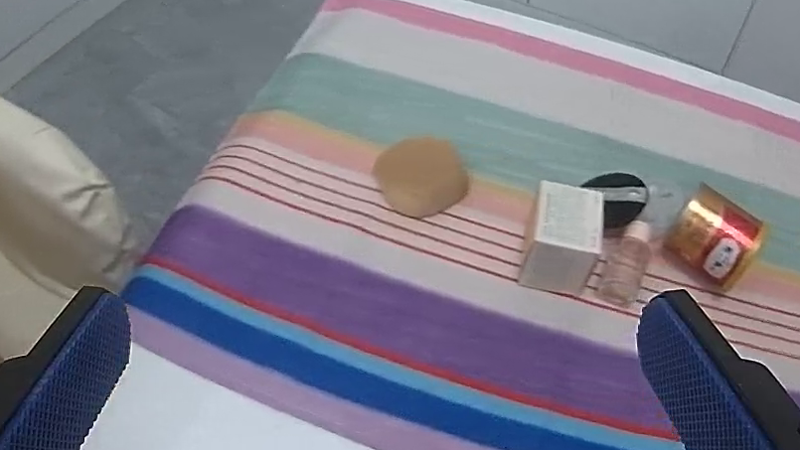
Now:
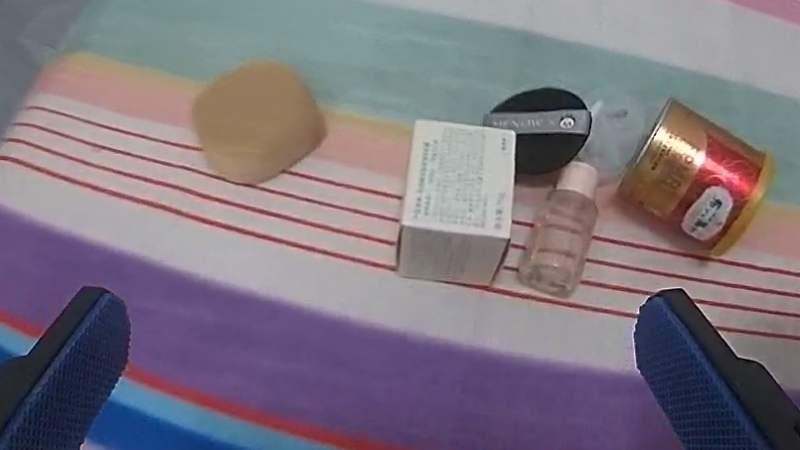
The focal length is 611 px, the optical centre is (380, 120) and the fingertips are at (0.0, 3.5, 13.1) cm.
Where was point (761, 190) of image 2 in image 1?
[758, 244]
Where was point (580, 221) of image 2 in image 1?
[638, 260]
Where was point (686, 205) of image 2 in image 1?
[707, 251]
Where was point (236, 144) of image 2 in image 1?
[410, 189]
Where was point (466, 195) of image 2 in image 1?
[574, 227]
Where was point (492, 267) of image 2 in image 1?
[580, 285]
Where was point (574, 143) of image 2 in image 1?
[637, 208]
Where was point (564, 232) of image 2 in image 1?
[627, 268]
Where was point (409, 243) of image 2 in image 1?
[533, 259]
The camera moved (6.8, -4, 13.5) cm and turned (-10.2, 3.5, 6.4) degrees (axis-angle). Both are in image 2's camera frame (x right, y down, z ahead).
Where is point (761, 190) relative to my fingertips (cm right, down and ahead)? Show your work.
Same point in image 1: (758, 244)
Lens distortion: too large to triangulate
Depth ≈ 23.4 cm
Right of the camera ≈ 17.1 cm
Down from the camera ≈ 3.1 cm
From the fingertips = (right, down, depth) − fingertips = (17.1, 3.1, 23.4) − (0.0, 3.5, 13.1) = (17.1, -0.4, 10.3) cm
If I closed now, would that point be between the fingertips? no
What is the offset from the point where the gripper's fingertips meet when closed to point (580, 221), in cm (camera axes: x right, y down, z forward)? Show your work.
Same point in image 1: (638, 260)
Lens distortion: too large to triangulate
Depth ≈ 26.1 cm
Right of the camera ≈ 9.0 cm
Down from the camera ≈ 4.5 cm
From the fingertips = (right, down, depth) − fingertips = (9.0, 4.5, 26.1) − (0.0, 3.5, 13.1) = (9.0, 1.0, 13.0) cm
If I closed now, would that point be between the fingertips? no
